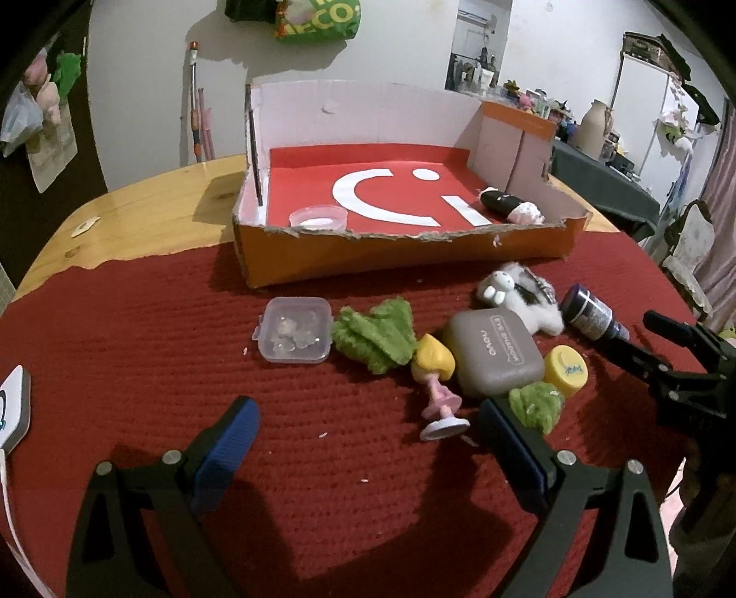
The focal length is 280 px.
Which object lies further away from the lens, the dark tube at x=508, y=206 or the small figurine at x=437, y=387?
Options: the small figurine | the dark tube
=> the dark tube
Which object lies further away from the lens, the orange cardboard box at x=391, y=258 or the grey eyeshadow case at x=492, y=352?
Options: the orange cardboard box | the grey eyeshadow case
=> the orange cardboard box
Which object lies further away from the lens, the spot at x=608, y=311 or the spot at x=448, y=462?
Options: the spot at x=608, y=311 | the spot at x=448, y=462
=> the spot at x=608, y=311
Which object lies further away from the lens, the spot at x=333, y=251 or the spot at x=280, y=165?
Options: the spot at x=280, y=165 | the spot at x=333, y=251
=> the spot at x=280, y=165
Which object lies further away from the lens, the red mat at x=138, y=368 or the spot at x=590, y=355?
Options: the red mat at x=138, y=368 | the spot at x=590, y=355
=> the spot at x=590, y=355
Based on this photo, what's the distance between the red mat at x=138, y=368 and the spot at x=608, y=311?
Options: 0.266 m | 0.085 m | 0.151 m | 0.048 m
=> 0.266 m
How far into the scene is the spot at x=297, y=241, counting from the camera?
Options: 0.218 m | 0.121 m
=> 0.121 m
